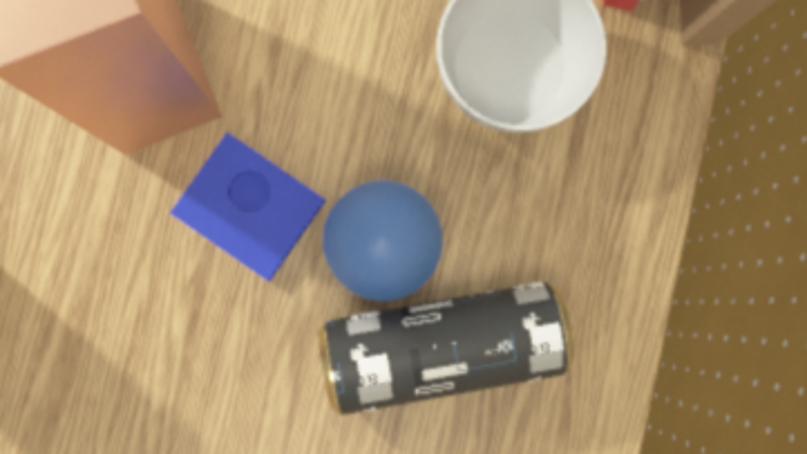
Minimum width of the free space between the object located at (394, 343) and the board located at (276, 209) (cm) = 4.2 cm
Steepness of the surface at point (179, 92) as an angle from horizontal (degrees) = 90°
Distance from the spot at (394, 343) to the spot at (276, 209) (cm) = 11.0 cm
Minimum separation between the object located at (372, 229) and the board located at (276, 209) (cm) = 1.5 cm
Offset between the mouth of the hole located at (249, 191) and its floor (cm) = 0.7 cm
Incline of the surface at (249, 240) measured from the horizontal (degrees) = 0°
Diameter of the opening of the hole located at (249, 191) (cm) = 2.5 cm
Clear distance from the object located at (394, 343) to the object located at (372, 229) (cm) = 0.5 cm
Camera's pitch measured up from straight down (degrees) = 6°
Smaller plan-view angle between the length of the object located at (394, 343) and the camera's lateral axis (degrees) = 10°
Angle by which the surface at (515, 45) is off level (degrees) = 0°
